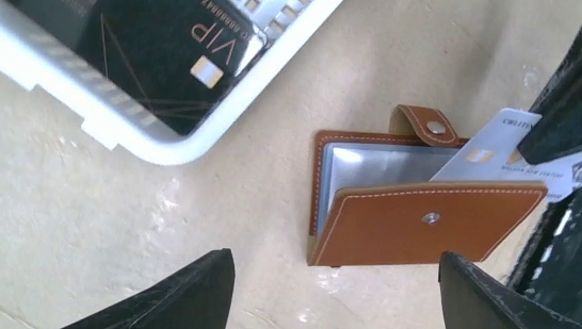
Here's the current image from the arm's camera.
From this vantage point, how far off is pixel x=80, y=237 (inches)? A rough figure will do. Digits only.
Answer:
9
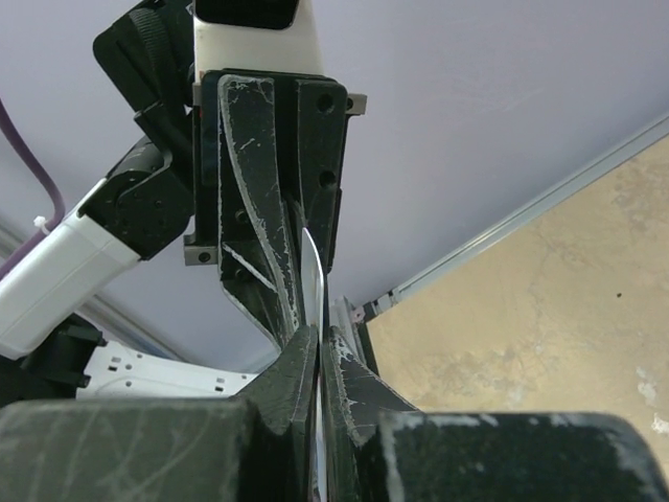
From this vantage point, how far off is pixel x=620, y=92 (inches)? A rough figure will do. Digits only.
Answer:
26
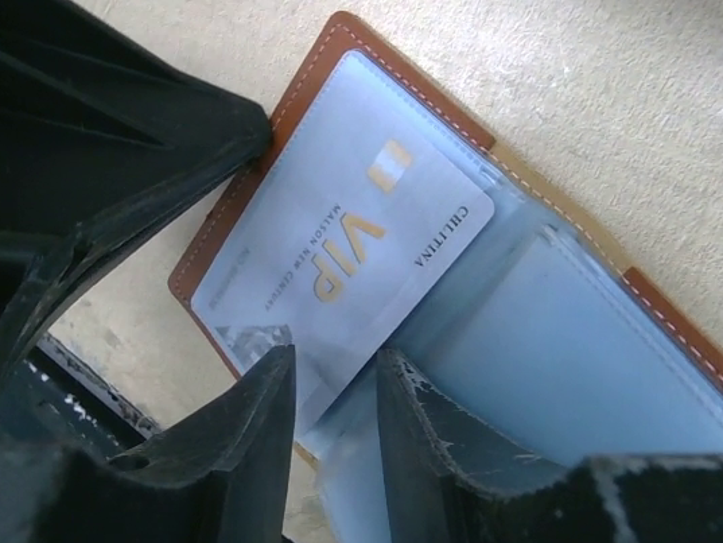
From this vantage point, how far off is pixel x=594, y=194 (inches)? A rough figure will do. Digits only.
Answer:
5
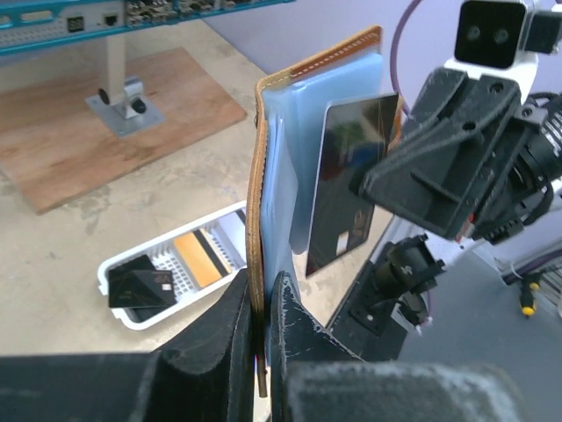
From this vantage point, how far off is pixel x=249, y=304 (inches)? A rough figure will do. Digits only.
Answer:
4
